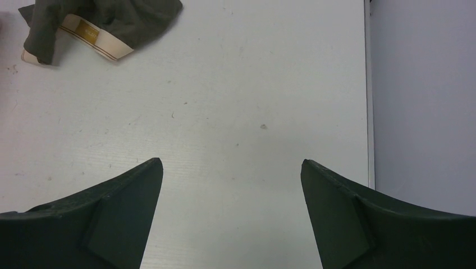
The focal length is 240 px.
Work out the vector from the gripper's fingertips to the small tan label, giving x, y, z in centimetres along the camera axes x right, y down, z forward.
Answer:
(-24.2, -18.5, 24.5)
